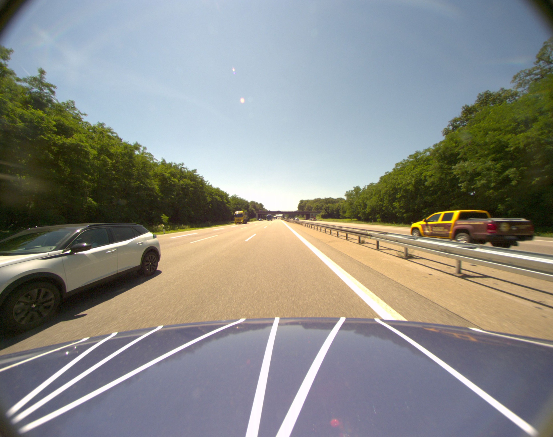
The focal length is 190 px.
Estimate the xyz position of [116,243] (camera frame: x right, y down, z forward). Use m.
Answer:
(-3.86, 0.55, 4.65)

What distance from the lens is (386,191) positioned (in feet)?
148

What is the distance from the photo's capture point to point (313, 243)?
11.9 m

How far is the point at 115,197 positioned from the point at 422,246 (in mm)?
37182

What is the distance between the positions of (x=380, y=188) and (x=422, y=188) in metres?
15.4

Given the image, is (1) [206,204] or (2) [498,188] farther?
(1) [206,204]

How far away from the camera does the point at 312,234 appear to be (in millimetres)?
17373

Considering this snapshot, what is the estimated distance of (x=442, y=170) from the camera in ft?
92.2

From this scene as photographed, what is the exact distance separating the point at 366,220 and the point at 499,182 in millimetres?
43972

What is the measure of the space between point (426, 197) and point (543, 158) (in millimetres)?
15944

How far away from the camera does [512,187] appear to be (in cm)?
2202

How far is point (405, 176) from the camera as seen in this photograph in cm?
3852

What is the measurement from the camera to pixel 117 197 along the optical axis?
91.5ft

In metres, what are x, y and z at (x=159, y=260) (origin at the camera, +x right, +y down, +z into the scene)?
(-3.61, 1.20, 5.93)

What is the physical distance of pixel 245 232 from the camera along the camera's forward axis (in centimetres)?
2271

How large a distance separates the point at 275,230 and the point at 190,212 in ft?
83.5

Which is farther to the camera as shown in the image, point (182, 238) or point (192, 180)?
point (192, 180)

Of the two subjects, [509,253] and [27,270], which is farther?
[509,253]

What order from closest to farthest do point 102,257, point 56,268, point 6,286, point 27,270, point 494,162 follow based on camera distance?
1. point 6,286
2. point 27,270
3. point 56,268
4. point 102,257
5. point 494,162

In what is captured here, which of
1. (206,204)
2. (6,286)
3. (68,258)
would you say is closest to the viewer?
(6,286)

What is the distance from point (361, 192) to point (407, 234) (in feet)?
182

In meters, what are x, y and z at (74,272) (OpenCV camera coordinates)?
(-3.65, 0.94, 3.50)

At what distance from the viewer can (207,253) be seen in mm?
9718
